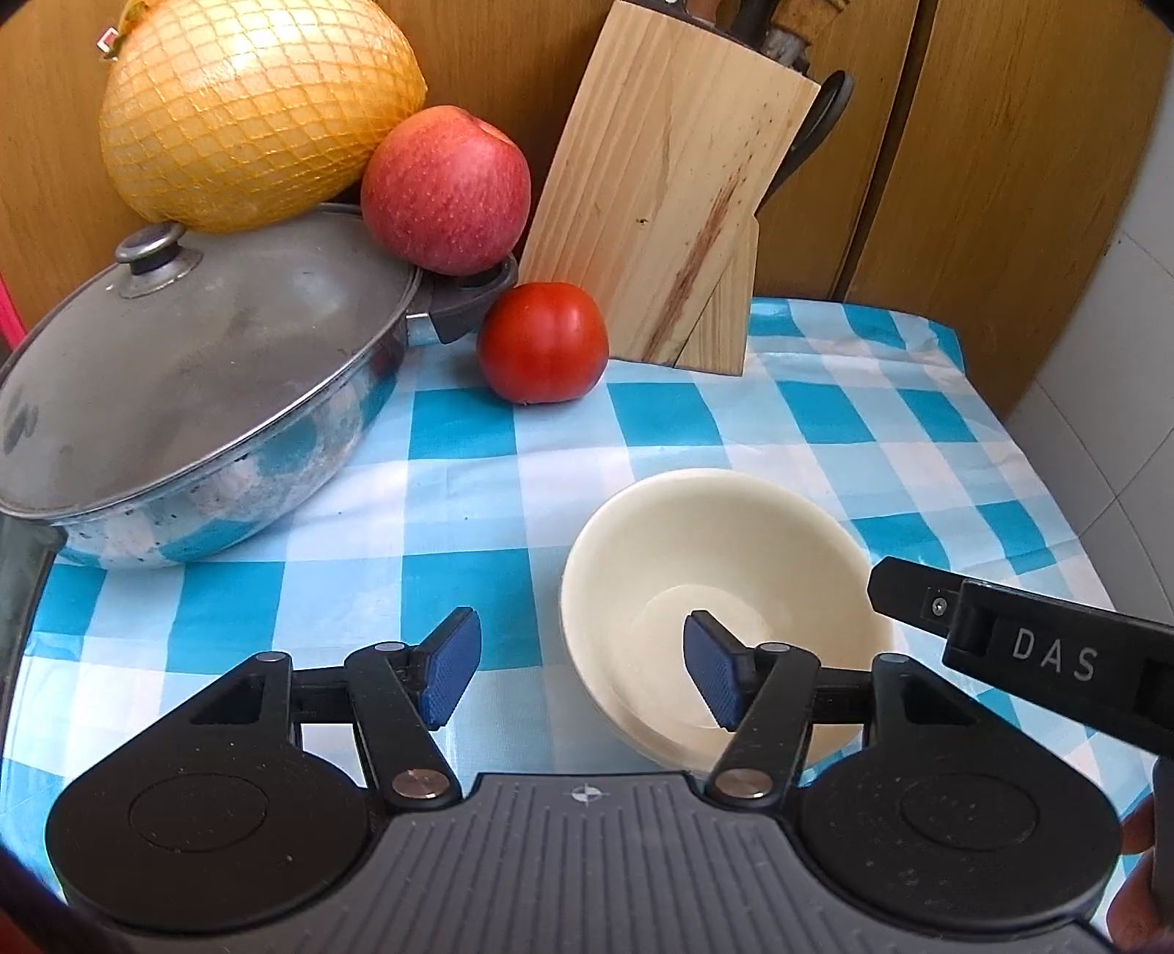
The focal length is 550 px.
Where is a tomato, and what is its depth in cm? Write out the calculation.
Position in the image: (544, 336)
Endpoints: (477, 345), (607, 340)
Size in pixels = sqrt((607 - 477)**2 + (345 - 340)**2) = 130 px
Physical size ~ 6.8 cm
Depth = focal length * physical size / size in pixels = 550 * 6.8 / 130 = 28.8 cm
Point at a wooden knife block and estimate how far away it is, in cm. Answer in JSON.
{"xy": [682, 124], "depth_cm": 22.4}
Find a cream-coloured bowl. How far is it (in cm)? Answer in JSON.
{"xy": [739, 548], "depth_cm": 21.1}
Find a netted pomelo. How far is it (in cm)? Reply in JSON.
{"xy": [242, 114], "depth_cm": 14.4}
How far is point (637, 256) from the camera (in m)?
0.283
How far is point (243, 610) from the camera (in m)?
0.201
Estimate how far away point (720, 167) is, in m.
0.240
